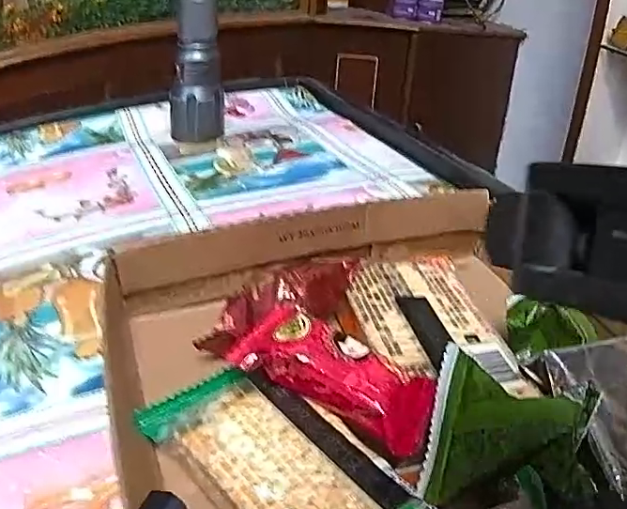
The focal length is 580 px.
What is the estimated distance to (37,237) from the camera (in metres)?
0.34

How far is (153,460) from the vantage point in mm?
185

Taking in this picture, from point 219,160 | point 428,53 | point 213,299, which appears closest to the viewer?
point 213,299

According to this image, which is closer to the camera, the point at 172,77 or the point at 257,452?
the point at 257,452

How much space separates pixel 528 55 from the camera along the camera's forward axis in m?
1.54

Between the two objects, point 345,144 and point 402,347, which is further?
point 345,144

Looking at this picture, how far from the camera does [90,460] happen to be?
19.4 cm

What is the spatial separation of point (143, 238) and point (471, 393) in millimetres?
228

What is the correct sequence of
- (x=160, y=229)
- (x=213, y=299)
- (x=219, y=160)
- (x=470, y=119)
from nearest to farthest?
(x=213, y=299) < (x=160, y=229) < (x=219, y=160) < (x=470, y=119)

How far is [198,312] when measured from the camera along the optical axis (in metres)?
0.27

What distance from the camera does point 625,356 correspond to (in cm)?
18.7

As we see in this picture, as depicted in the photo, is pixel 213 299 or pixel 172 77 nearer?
pixel 213 299

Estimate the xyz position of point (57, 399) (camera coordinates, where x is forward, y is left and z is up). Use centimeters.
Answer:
(22.0, 10.9, -5.7)

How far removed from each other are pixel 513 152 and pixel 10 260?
5.267ft

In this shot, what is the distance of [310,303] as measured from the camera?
0.23 metres

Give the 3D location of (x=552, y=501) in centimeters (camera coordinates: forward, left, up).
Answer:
(14.3, -6.8, -6.9)

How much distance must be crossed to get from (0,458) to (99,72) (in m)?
1.14

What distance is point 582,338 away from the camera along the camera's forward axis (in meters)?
0.22

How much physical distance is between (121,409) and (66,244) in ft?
0.60

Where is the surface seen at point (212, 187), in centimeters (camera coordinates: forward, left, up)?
(40.1, 7.1, 4.8)

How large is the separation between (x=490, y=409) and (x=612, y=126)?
1.29m

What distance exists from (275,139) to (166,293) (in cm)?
25.4

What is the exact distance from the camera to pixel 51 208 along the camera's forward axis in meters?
0.37
